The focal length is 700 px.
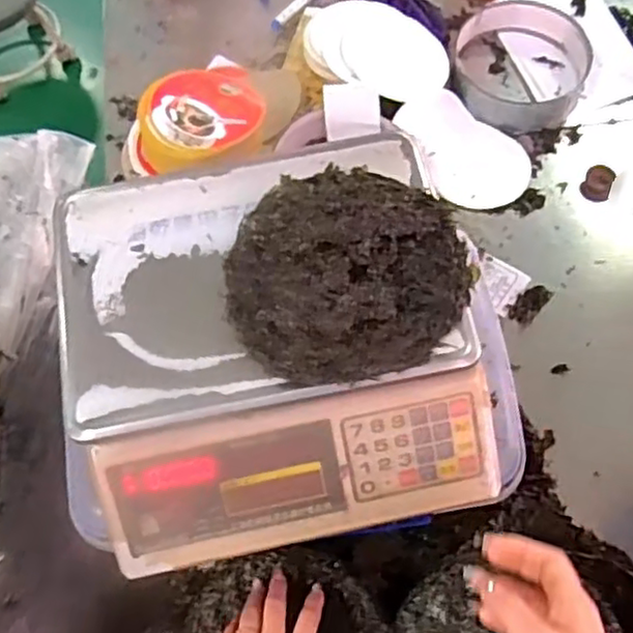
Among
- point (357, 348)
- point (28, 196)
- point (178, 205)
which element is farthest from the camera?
point (28, 196)

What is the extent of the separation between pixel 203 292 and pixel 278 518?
0.632ft

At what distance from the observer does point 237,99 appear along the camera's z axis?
2.809ft

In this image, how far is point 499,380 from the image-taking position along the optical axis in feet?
2.16

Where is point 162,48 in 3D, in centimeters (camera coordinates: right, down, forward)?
(-22.8, -39.1, 107.5)

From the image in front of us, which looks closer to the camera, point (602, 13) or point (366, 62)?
point (366, 62)

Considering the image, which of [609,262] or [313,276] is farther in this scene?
[609,262]

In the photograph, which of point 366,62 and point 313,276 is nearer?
point 313,276

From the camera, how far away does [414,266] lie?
0.56 metres

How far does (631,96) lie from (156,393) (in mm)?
831

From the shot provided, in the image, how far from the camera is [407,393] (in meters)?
0.55

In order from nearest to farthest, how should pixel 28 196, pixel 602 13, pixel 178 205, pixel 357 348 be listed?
pixel 357 348 → pixel 178 205 → pixel 28 196 → pixel 602 13

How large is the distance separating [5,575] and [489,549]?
0.41m

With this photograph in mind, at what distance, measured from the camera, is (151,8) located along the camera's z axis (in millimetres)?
1113

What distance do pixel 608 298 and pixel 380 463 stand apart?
0.46m

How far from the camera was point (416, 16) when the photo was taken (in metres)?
1.05

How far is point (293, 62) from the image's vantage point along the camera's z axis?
3.346 ft

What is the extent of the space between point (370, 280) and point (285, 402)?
0.12 m

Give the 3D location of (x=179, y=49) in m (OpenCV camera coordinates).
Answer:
(-0.202, -0.391, 1.079)

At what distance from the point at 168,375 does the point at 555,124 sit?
71.3 cm

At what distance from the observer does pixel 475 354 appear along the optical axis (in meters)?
0.54

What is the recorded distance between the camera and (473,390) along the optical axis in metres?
0.56

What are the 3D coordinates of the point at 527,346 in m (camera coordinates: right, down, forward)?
(0.257, 0.039, 0.843)
